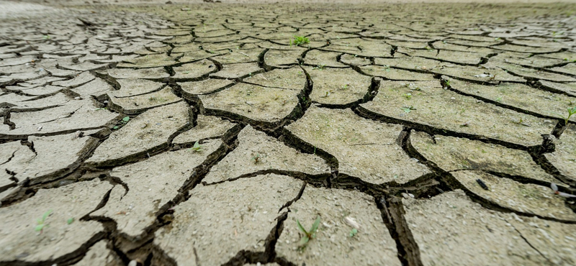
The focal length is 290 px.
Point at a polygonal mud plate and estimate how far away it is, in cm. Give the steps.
Location: (454, 113)
Endpoints: (362, 104), (551, 131)
Span in pixels = √((551 − 362)² + (131 − 104)²) = 191 px
Physical span ≈ 38.0 cm
Distance from the camera = focal length × physical span / span in pixels = 290 × 38.0 / 191 = 57.7 cm
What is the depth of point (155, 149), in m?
0.491
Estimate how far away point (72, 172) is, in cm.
44.1
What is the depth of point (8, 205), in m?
0.386
